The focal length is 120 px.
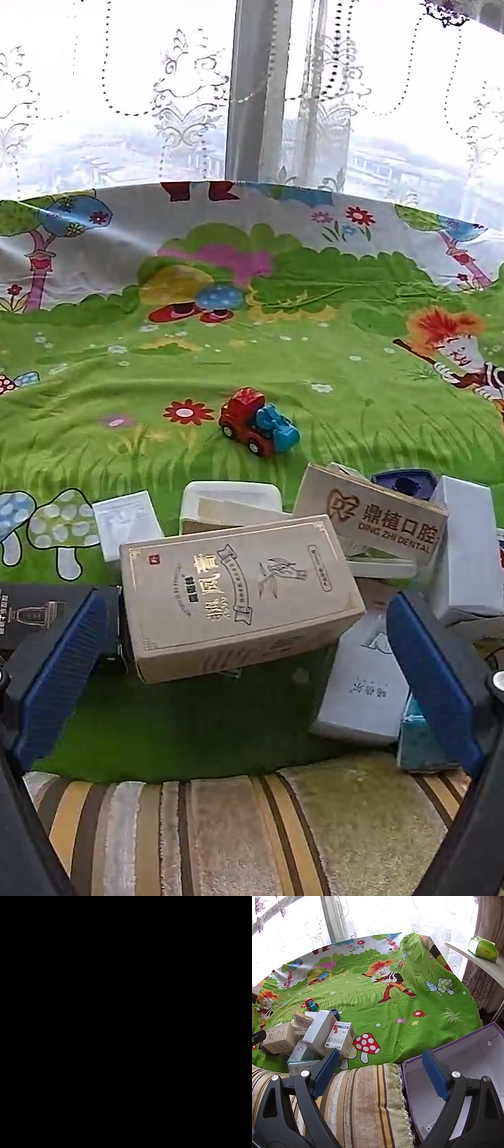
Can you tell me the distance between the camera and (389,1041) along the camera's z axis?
0.830 feet

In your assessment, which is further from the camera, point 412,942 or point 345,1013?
point 412,942

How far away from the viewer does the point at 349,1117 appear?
0.108 meters

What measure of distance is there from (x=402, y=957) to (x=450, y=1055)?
38.3 centimetres

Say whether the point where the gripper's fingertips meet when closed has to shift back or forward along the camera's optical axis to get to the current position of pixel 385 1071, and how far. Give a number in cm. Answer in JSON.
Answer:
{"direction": "forward", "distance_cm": 6.0}

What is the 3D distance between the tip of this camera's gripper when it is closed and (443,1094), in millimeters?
83

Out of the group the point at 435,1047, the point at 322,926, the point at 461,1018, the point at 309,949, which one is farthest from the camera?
the point at 309,949

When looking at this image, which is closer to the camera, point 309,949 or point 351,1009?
point 351,1009

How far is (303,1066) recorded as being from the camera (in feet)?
0.603

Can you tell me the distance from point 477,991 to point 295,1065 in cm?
120.1

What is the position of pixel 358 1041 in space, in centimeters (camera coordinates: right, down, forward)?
(-4.3, 4.5, 26.5)

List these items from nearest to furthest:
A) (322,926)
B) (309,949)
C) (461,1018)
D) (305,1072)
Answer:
(305,1072)
(461,1018)
(322,926)
(309,949)

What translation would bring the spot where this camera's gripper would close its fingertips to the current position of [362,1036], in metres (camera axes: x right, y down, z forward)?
(-0.041, 0.003, 0.142)

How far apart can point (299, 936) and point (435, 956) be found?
0.685 m

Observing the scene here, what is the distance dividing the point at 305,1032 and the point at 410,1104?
0.791ft

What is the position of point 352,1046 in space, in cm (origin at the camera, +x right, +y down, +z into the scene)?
(-5.8, 5.4, 25.9)

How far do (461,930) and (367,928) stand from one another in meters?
0.609

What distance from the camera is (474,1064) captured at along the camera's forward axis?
0.261 metres

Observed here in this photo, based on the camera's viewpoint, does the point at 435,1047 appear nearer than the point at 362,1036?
Yes

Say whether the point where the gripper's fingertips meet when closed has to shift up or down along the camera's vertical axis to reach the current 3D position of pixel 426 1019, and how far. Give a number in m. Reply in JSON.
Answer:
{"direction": "up", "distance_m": 0.036}

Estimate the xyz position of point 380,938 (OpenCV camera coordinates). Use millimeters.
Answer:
(9, -453, 529)

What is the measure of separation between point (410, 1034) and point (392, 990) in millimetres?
169

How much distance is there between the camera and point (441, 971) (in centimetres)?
30.7

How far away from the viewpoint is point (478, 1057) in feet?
0.886

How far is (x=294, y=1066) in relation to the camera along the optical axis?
0.170 metres

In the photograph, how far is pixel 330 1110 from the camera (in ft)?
0.373

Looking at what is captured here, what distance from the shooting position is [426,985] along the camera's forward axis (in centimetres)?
31.5
